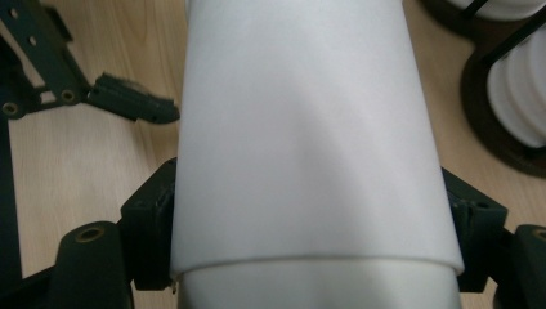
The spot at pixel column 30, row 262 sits 7 in from the camera.
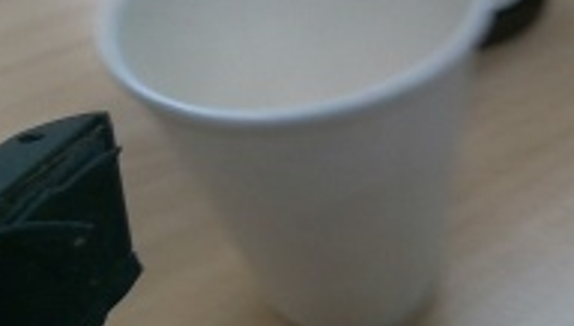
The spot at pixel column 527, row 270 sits 8 in from the camera.
